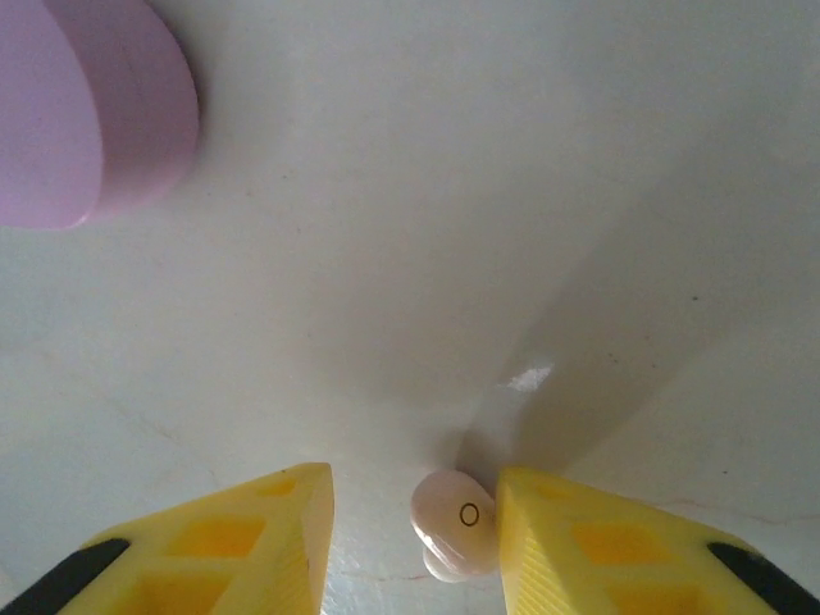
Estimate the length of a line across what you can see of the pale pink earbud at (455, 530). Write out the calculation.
Real size ≈ 2.0 cm
Edge pixels: (448, 469), (461, 581)
Size in pixels = √((461 - 448)² + (581 - 469)²) = 113 px
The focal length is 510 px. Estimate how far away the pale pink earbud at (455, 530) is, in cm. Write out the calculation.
Depth = focal length · real size / size in pixels = 510 · 2.0 / 113 = 9.0 cm
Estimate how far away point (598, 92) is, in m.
0.066
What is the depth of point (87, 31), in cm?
6.8
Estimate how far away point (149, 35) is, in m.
0.077
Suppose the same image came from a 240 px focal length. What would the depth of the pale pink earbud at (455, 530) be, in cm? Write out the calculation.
Depth = focal length · real size / size in pixels = 240 · 2.0 / 113 = 4.2 cm
